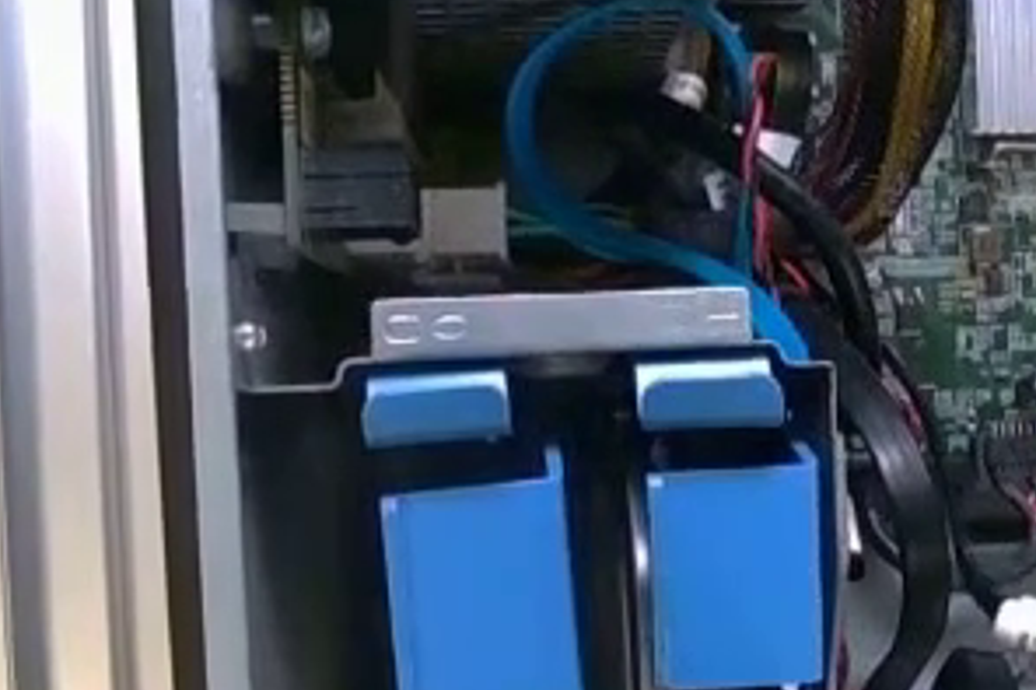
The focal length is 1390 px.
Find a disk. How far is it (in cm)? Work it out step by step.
Pixel: (733, 558)
Edge pixels: (732, 472), (746, 685)
Size in the image = sqrt((746 - 732)^2 + (685 - 472)^2) = 213 px
True size ≈ 2.5 cm
Distance = focal length * true size / size in the image = 1390 * 2.5 / 213 = 16.3 cm
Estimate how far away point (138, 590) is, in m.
0.303
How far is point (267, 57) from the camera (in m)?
0.173
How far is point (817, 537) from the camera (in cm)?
16.4
